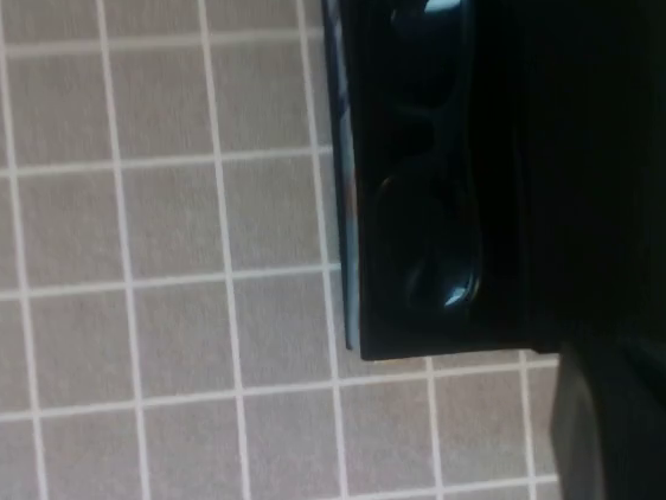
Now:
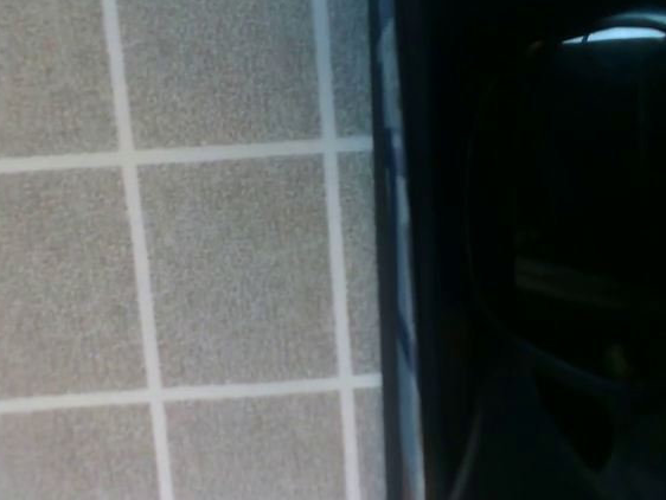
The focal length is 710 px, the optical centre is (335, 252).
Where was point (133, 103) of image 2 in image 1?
[205, 0]
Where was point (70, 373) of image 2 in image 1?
[169, 142]
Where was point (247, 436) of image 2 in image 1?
[263, 176]
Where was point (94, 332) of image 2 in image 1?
[182, 119]
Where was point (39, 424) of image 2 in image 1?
[152, 170]
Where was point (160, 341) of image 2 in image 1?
[217, 124]
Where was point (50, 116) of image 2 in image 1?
[163, 6]
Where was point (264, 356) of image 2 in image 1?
[272, 132]
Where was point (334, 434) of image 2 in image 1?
[309, 175]
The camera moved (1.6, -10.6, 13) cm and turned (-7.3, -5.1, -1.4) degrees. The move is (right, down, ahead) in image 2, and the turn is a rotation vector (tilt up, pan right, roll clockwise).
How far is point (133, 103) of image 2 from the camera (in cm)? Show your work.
In image 1: (205, 0)
Lens distortion: small
Corrected for the turn = (205, 0) rotated by (7.3, 5.1, 1.4) degrees = (272, -106)
Parallax in y = -106 - 103 = -209 px
Pixels from centre = -106 - 252 = -358 px
Depth = (focal length * move down - pixels from centre * move ahead) / parallax = (710 * (-10.6) - (-358) * 13) / (-209) = (-7526 - (-4654)) / (-209) = -2872 / (-209) = 13.7 cm
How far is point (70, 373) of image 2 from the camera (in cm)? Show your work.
In image 1: (169, 142)
Lens distortion: small
Corrected for the turn = (169, 142) rotated by (7.3, 5.1, 1.4) degrees = (235, 46)
Parallax in y = 46 - 373 = -327 px
Pixels from centre = 46 - 252 = -206 px
Depth = (focal length * move down - pixels from centre * move ahead) / parallax = (710 * (-10.6) - (-206) * 13) / (-327) = (-7526 - (-2678)) / (-327) = -4848 / (-327) = 14.8 cm
